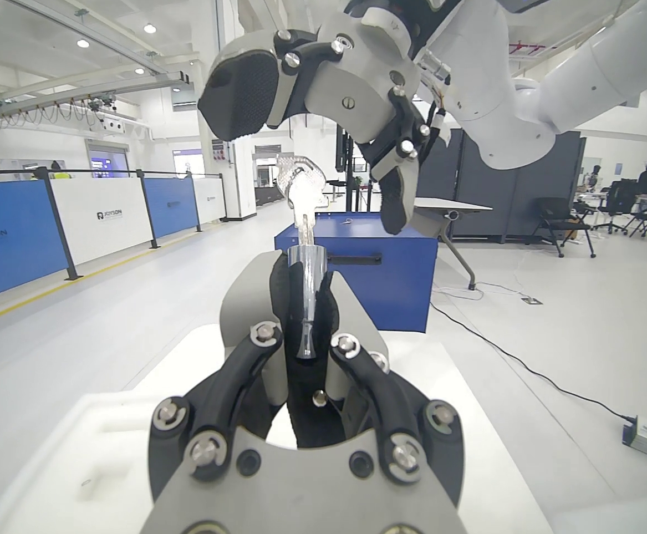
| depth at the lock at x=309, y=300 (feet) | 0.4 |
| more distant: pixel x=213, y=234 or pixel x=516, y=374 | pixel x=213, y=234 |
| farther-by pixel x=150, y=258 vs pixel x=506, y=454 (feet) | 10.2 |
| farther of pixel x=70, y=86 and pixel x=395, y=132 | pixel x=70, y=86 |
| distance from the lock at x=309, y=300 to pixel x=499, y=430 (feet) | 4.5 |
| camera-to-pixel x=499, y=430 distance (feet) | 3.5 |
